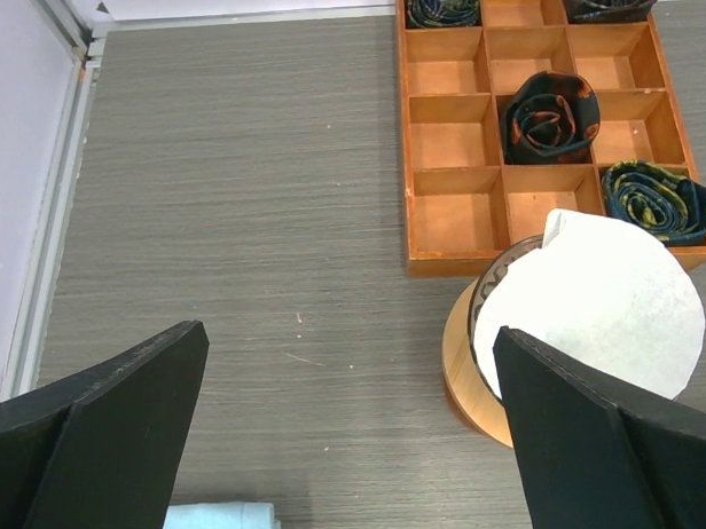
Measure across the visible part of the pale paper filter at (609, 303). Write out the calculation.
Real span ≈ 10.1 cm
Endpoints: (485, 303), (702, 304)
Span in the image = √((702 - 485)² + (304 - 303)²) = 217 px
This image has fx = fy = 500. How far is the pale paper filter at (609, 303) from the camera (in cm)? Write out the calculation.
Depth = focal length · real span / span in the image = 500 · 10.1 / 217 = 23.3 cm
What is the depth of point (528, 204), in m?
0.484
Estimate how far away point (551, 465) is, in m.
0.106
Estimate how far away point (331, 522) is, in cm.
40.0
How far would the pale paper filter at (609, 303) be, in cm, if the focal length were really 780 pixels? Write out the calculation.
Depth = focal length · real span / span in the image = 780 · 10.1 / 217 = 36.3 cm
